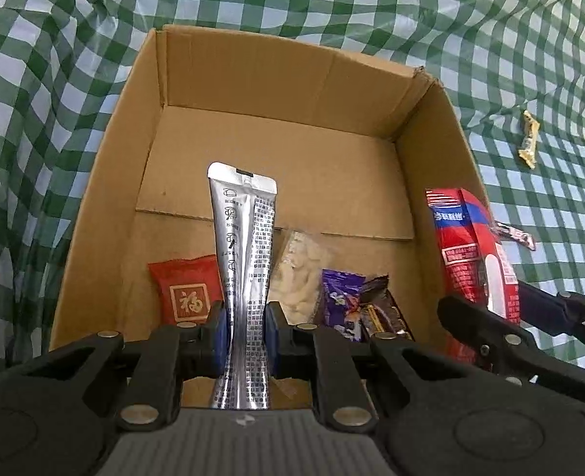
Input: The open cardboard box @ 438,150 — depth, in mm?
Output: Approx. 316 millimeters
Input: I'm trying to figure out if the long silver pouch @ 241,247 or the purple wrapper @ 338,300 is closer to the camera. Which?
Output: The long silver pouch
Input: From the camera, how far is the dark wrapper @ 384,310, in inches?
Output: Approx. 11.2 inches
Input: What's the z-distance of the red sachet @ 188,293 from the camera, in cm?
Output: Approx. 25.6 centimeters
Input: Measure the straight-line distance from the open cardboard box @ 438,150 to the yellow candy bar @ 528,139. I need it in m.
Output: Approx. 0.312 meters
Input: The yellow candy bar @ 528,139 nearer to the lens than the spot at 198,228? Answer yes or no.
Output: No
